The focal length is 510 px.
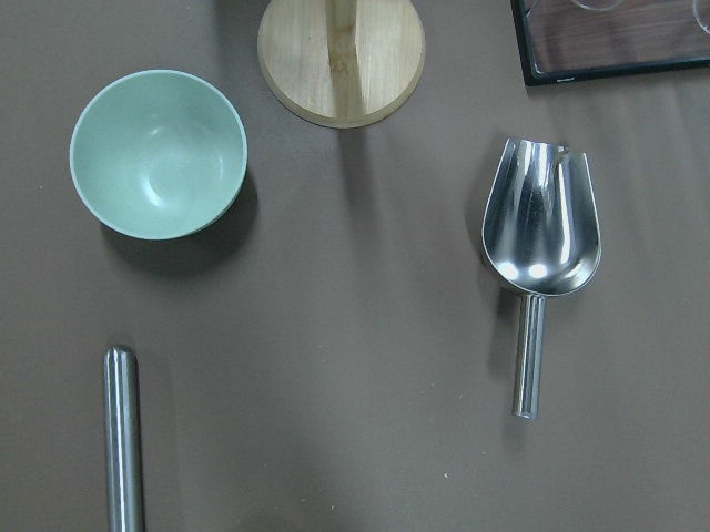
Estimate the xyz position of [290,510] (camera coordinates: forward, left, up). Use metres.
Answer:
(0.422, 0.054, -0.203)

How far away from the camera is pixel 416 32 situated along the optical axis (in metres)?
0.461

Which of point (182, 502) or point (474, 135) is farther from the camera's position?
point (474, 135)

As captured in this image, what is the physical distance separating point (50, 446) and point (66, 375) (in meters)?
0.058

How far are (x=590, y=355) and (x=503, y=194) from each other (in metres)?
0.159

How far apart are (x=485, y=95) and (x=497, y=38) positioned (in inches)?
2.26

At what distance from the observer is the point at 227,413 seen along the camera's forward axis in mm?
428

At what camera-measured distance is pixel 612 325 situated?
448mm

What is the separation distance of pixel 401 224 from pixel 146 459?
29.0 centimetres

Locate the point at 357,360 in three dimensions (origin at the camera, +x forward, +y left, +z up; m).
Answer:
(0.437, -0.001, -0.082)

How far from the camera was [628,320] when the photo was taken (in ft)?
1.471

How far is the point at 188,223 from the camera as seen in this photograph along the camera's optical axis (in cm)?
42.4

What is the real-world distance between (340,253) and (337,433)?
0.501 ft

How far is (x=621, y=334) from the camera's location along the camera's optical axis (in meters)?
0.447

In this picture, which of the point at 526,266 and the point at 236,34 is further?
the point at 236,34

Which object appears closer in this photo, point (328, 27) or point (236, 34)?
point (328, 27)

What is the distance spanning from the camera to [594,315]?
44.8 cm

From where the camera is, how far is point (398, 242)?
450 mm

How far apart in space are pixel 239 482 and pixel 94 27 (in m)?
0.420

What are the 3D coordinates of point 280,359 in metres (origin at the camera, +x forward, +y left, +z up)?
(0.435, 0.065, -0.081)

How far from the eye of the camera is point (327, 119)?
0.453 m
